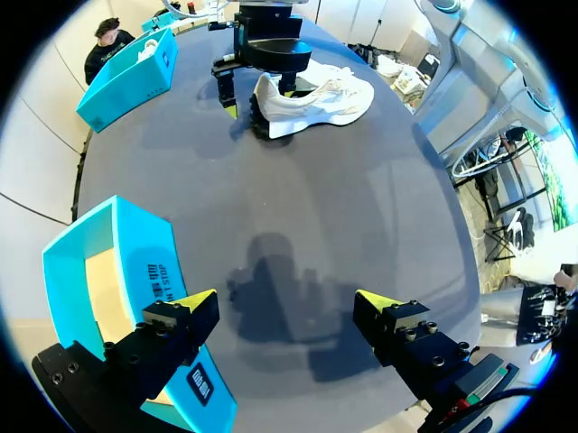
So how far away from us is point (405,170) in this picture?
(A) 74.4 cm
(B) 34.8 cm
B
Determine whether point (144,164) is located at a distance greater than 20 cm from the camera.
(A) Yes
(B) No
A
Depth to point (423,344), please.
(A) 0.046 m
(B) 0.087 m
A
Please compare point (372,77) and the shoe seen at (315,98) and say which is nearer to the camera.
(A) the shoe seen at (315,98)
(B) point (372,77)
A
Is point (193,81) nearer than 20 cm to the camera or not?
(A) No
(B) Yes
A
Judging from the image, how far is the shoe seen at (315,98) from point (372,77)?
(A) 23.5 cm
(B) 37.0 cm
B
